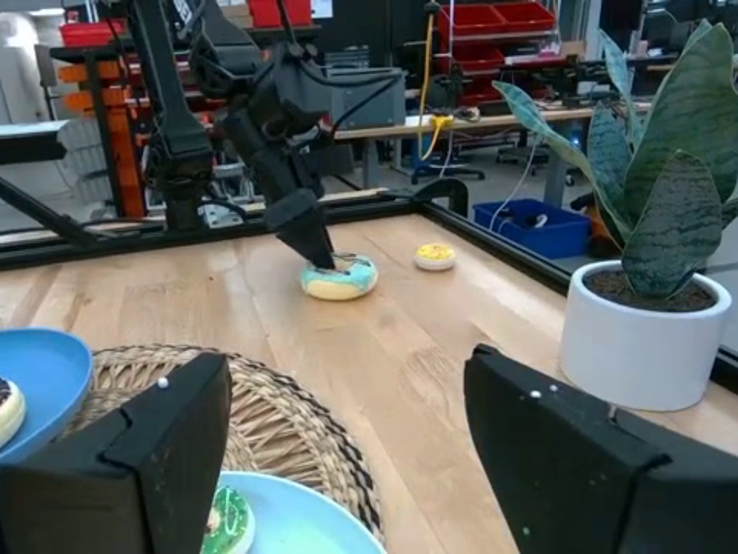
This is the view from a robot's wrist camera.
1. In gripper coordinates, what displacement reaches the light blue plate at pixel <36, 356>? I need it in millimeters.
The gripper should go 231 millimeters to the left, 146 millimeters down and 265 millimeters forward.
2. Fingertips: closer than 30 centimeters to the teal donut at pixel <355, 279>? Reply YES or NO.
NO
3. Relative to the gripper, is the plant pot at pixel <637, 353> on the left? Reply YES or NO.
NO
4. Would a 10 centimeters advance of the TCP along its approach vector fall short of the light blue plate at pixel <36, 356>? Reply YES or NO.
YES
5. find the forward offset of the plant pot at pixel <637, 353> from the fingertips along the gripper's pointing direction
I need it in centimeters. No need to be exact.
Around 19 centimeters to go.
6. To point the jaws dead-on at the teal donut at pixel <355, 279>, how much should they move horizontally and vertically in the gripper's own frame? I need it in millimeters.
To line the gripper up with the teal donut at pixel <355, 279> in its own frame, it should move 44 millimeters to the right and 123 millimeters down.
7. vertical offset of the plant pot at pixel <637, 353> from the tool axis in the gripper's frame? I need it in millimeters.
For the arm to point straight at the plant pot at pixel <637, 353>, its up/down shift in the end effector's frame is 103 millimeters down.
